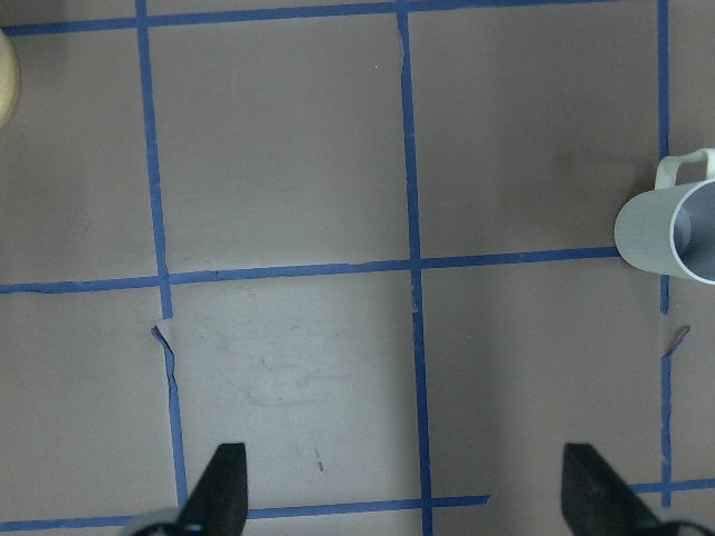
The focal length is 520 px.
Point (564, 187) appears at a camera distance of 490 millimeters.
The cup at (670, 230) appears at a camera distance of 398 millimeters.
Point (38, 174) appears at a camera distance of 484 millimeters.
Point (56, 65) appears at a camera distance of 476 millimeters.
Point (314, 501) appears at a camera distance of 512 millimeters.
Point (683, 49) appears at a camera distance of 480 millimeters.
